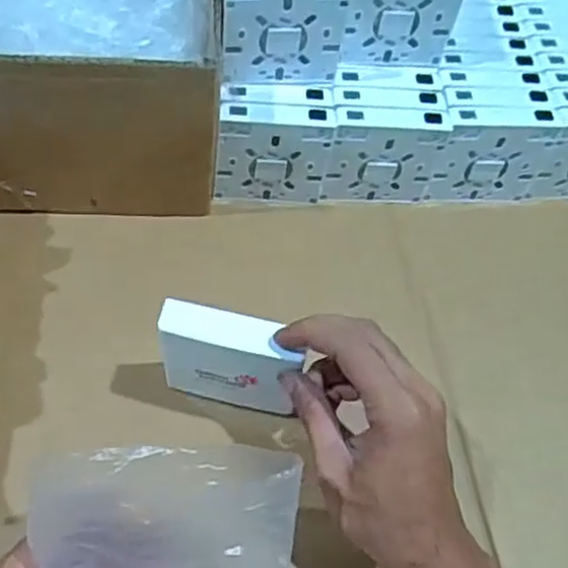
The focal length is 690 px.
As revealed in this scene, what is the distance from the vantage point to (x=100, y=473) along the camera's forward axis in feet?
1.03

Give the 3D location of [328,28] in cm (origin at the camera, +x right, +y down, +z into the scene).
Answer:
(3.1, -17.9, 48.2)

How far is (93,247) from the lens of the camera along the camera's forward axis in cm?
51.5

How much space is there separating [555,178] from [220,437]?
0.35 meters

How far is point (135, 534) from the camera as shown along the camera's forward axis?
1.040ft

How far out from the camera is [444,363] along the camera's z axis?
1.683 feet

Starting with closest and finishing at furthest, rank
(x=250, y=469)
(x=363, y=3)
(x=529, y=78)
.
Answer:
(x=250, y=469), (x=363, y=3), (x=529, y=78)

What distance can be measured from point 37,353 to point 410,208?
319 millimetres

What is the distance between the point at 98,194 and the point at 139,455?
0.852ft

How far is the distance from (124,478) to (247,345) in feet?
0.34

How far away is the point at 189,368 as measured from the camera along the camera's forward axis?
42.4 centimetres

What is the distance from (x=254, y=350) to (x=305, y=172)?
20.3cm

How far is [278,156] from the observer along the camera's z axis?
0.52 m

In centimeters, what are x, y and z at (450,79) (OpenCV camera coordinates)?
(12.9, -16.0, 54.6)

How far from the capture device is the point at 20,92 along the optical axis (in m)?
0.44

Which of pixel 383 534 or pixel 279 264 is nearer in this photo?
pixel 383 534

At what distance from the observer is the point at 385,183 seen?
56.1 cm

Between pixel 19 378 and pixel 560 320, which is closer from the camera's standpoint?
pixel 19 378

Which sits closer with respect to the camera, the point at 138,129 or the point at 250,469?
the point at 250,469

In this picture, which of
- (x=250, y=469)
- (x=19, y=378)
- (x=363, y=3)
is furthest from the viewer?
(x=363, y=3)

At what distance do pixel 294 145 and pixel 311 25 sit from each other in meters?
0.09

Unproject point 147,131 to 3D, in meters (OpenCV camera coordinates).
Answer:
(-0.095, -0.107, 0.471)

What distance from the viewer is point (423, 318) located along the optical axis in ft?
1.75
